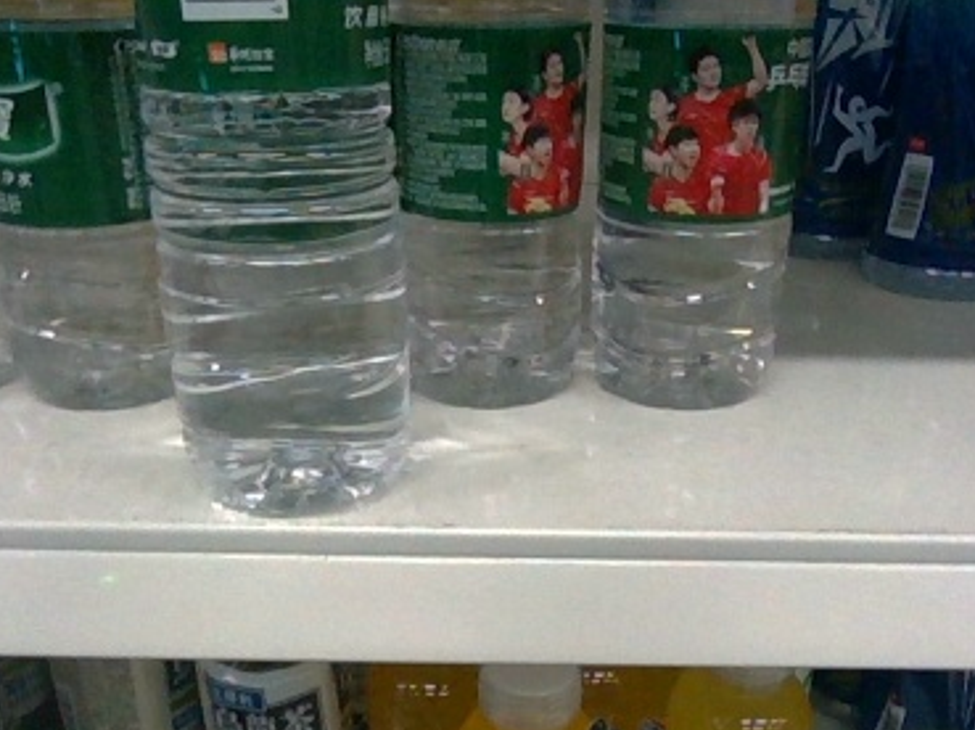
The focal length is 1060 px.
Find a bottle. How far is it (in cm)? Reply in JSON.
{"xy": [262, 70], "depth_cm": 22.7}
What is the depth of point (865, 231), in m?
0.515
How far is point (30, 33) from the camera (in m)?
0.291
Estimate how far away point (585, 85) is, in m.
0.322
